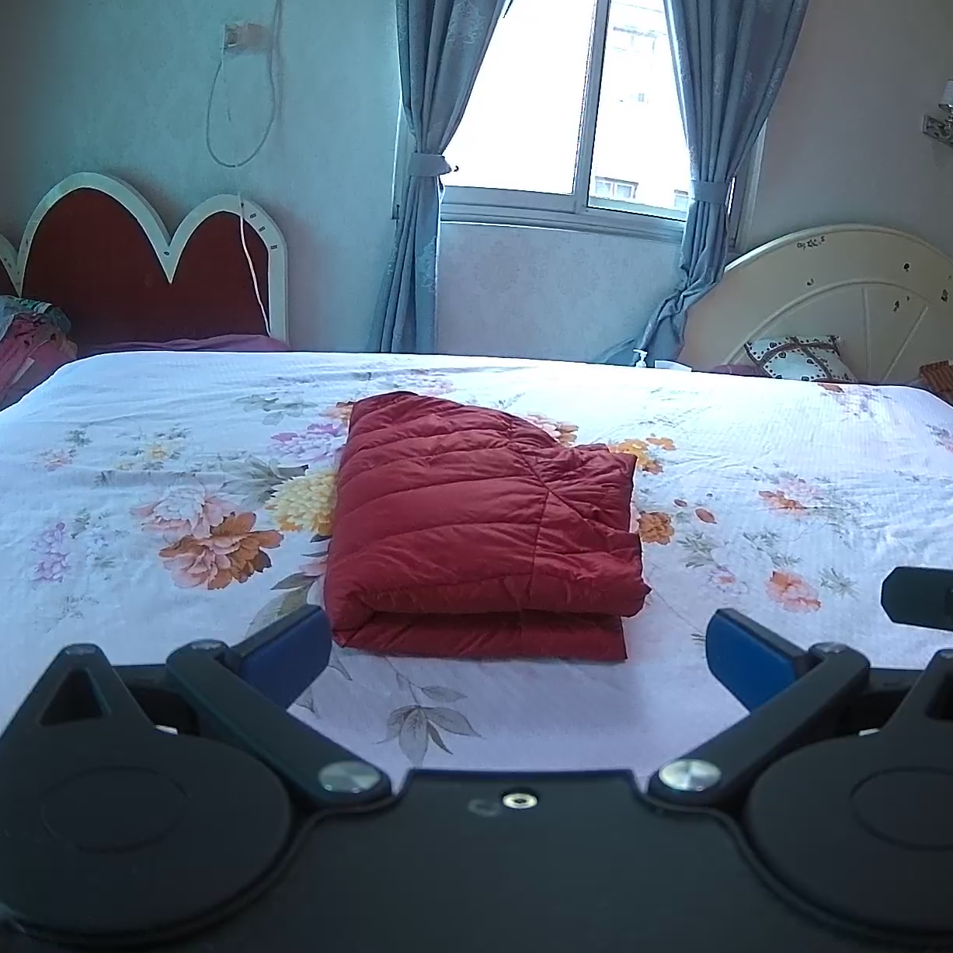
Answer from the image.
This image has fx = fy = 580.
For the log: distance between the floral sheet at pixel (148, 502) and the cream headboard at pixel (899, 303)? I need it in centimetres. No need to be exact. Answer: 244 centimetres
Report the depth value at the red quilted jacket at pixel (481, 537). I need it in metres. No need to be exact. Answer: 0.42 metres
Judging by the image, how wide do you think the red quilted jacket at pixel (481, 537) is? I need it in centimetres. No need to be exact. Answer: 24 centimetres
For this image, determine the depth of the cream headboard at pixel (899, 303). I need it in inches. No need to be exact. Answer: 74 inches
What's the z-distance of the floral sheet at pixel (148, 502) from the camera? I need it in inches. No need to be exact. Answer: 20 inches
